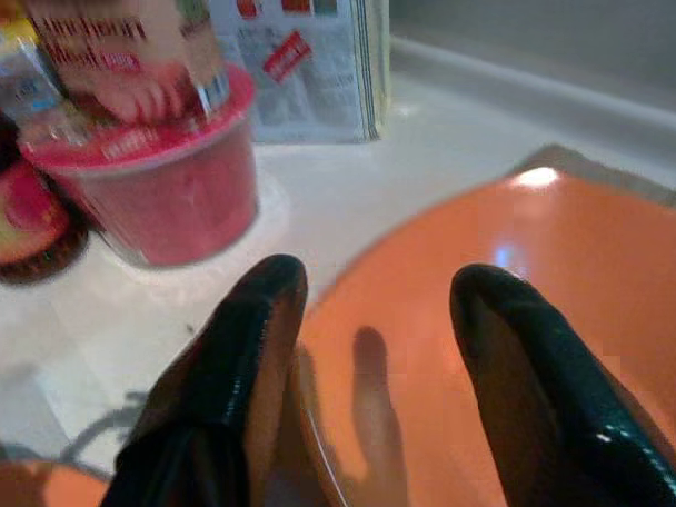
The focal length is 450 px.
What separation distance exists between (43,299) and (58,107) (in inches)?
4.54

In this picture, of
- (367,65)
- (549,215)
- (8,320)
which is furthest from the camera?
(367,65)

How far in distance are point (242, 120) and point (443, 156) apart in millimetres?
160

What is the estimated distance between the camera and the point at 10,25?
0.277 m

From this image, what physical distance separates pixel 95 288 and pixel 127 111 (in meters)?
0.112

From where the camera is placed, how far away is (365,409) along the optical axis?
0.544ft

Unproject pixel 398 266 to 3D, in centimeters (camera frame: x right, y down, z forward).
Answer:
(2.6, 0.6, 19.3)

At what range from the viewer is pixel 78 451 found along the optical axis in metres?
0.203

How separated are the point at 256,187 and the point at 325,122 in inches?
3.31

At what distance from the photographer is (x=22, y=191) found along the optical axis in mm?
256

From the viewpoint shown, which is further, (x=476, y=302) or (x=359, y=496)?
(x=359, y=496)

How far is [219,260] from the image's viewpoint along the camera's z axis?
28.7 cm

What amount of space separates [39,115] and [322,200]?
0.585ft

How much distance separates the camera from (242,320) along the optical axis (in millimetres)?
72

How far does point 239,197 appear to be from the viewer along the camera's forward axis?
0.937 feet

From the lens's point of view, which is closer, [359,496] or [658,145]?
[359,496]

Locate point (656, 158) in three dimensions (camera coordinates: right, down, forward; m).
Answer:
(0.212, -0.063, 0.301)

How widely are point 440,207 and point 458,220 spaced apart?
1.0 cm

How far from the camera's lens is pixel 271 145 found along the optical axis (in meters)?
0.381

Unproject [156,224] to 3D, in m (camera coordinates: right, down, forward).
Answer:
(-0.102, -0.017, 0.258)

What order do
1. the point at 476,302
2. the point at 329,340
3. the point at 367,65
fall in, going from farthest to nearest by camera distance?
the point at 367,65, the point at 329,340, the point at 476,302

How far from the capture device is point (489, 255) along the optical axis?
0.206 m

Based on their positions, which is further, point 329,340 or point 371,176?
point 371,176
